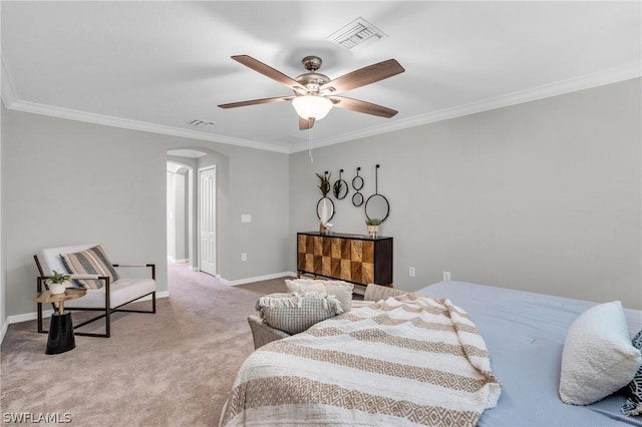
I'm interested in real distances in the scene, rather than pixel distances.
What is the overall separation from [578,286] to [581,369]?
2.33 metres

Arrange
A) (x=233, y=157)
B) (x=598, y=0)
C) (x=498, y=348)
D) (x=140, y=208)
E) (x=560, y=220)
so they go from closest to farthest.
(x=498, y=348)
(x=598, y=0)
(x=560, y=220)
(x=140, y=208)
(x=233, y=157)

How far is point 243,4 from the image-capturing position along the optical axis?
1.83m

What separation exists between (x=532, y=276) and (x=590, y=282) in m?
0.45

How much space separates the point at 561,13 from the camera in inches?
76.2

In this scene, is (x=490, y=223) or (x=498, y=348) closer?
(x=498, y=348)

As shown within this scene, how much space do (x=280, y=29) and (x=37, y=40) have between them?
1.71 metres

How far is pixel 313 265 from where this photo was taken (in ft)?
15.7

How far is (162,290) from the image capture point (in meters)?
4.57

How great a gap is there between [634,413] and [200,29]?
2770 mm

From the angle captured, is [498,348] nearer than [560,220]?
Yes

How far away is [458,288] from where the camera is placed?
2637mm

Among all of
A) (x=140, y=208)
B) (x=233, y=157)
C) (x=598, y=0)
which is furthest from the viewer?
(x=233, y=157)

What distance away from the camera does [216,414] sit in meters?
1.98

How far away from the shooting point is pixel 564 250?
3.02m

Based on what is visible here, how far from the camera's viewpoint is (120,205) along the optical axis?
4.20 m

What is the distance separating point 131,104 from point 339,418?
12.4 feet

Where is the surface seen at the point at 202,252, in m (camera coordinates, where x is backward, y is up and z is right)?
(-6.36, -0.77, -2.38)

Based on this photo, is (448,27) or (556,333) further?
(448,27)

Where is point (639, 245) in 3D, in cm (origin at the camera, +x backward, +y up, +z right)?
(-265, -26, 265)

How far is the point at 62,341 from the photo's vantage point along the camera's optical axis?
110 inches

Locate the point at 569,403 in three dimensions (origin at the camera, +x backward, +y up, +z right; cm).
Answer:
(-110, -66, 86)

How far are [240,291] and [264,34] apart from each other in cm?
384
